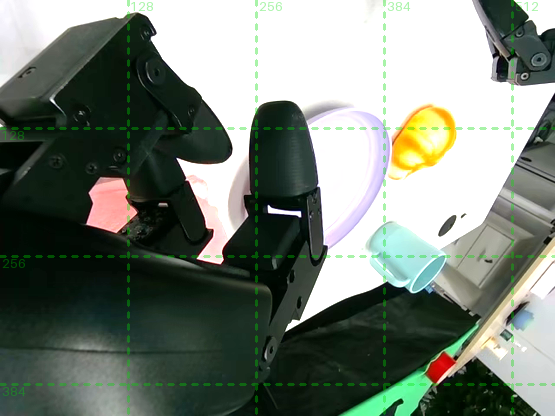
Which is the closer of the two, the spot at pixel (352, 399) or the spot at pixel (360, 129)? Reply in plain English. The nearer one is the spot at pixel (360, 129).
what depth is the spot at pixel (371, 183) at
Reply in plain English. It's 42 cm away.
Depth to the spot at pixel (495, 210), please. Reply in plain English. The depth is 207 cm.
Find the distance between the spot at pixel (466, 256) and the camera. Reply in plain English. Approximately 207 cm.
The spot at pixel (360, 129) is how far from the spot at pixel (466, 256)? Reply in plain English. That's roughly 204 cm.
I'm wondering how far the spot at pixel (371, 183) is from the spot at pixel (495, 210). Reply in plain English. roughly 204 cm
